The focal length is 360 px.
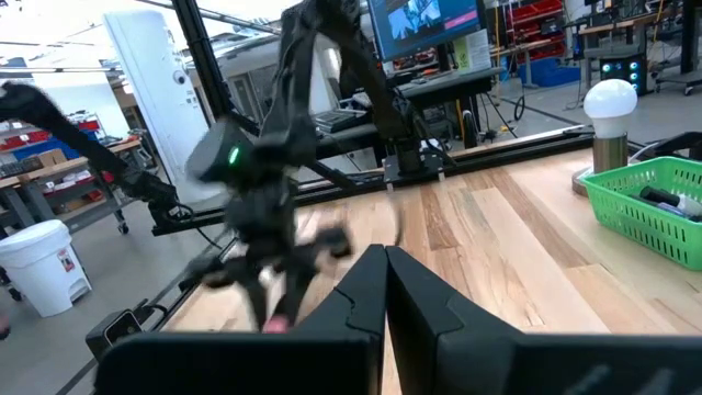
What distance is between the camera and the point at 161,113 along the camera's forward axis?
3.43 meters

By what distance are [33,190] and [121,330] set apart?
355.9 cm

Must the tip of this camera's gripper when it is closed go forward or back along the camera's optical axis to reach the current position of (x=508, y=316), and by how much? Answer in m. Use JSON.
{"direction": "forward", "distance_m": 0.226}

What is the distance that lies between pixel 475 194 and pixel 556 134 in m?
0.29

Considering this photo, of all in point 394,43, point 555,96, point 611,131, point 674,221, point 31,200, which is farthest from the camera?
point 555,96

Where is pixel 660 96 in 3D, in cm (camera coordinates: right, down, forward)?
(320.8, -106.6, 364.6)

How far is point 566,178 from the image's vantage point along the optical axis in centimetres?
57.8

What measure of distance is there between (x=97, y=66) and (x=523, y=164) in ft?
16.60

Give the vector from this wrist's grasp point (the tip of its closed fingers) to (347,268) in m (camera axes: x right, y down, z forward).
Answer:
(-0.016, 0.078, 0.389)

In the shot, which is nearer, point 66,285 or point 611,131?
point 611,131

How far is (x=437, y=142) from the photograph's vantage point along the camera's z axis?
796 millimetres

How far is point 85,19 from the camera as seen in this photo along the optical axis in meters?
3.98

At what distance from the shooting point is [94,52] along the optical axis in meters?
4.14

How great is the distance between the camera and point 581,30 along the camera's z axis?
4679 millimetres

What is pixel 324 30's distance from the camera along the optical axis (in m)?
0.57

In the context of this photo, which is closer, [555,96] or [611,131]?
[611,131]

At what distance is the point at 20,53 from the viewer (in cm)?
390.5

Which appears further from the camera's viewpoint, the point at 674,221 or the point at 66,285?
the point at 66,285

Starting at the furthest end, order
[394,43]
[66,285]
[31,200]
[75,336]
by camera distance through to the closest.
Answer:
[31,200]
[66,285]
[75,336]
[394,43]

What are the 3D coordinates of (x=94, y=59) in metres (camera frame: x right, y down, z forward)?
(-3.024, -1.646, 4.161)

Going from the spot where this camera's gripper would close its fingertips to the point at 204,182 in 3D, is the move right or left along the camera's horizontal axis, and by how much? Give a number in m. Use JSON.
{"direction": "left", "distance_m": 0.167}

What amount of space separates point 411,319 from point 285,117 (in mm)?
422

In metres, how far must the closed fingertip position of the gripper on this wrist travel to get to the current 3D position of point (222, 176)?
0.31

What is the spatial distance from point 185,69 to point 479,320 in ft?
13.15

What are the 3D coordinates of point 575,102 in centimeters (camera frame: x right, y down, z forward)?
(273.3, -117.5, 429.5)

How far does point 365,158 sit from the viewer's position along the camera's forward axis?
1.18 meters

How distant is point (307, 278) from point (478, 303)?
183 mm
